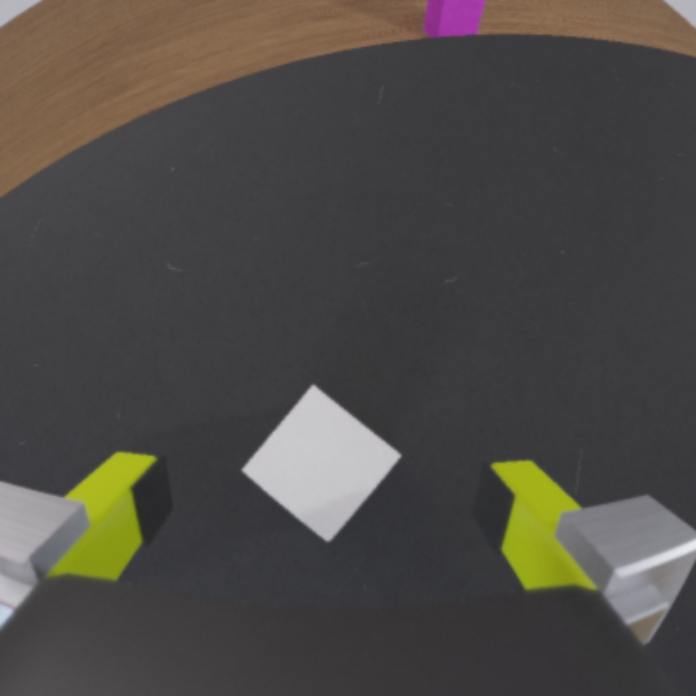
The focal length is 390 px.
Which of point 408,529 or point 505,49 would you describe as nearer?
point 408,529

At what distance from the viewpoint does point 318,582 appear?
127 millimetres

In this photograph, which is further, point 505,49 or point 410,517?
point 505,49

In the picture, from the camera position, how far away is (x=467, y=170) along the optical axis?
171 mm

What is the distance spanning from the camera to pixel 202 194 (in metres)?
0.167

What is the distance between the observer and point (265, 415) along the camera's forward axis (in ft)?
0.466

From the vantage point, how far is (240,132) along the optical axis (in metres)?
0.177

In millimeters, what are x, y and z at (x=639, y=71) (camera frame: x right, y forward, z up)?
(256, 212, 235)

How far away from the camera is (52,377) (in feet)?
0.472

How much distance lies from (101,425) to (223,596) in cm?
8.6

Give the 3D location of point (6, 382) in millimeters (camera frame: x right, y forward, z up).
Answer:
(-170, 142, -17)

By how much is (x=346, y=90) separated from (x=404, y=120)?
0.039m

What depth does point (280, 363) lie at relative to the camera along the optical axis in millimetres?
147

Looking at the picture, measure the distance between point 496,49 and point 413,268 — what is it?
0.635 feet

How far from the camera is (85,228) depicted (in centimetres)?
16.3

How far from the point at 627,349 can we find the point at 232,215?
7.53 inches

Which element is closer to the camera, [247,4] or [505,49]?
[505,49]

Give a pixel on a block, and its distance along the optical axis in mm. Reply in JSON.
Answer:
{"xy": [322, 463], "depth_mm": 107}
